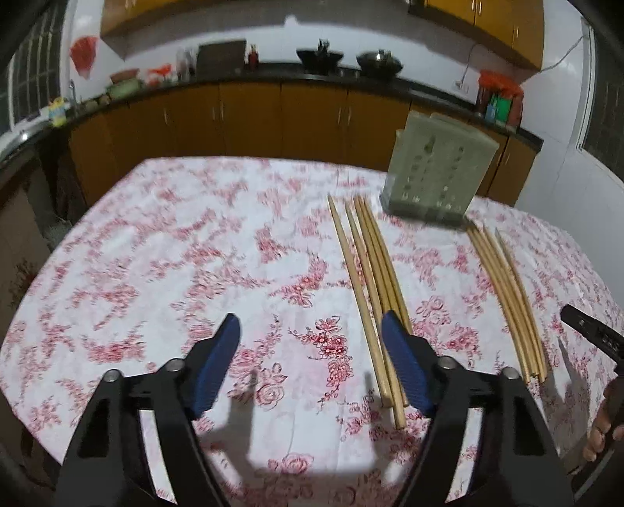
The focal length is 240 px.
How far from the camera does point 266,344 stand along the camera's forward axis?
0.558 feet

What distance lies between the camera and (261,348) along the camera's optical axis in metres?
0.168

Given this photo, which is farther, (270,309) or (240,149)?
(240,149)

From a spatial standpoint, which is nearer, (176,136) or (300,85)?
(300,85)

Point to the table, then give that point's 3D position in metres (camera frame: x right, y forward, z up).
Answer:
(164, 250), at (-0.160, 0.227, 0.003)

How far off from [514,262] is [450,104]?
143.2 cm

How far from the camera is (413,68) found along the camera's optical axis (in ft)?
4.438

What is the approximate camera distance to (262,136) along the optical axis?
4.386 feet

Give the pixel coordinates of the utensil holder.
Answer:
(437, 172)

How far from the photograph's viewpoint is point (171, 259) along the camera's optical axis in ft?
0.721

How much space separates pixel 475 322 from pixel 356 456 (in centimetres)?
17.2

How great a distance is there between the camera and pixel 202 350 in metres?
0.083

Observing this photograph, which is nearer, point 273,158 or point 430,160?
point 430,160

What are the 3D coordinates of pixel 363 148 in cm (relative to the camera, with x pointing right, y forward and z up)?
(32.1, 135.9, 64.5)

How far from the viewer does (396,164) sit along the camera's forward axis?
0.928ft

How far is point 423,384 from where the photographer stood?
68mm

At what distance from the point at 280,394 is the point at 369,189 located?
319 millimetres

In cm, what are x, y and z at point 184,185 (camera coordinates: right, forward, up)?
(-19.9, 33.1, 10.7)

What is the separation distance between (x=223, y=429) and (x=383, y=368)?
123 millimetres
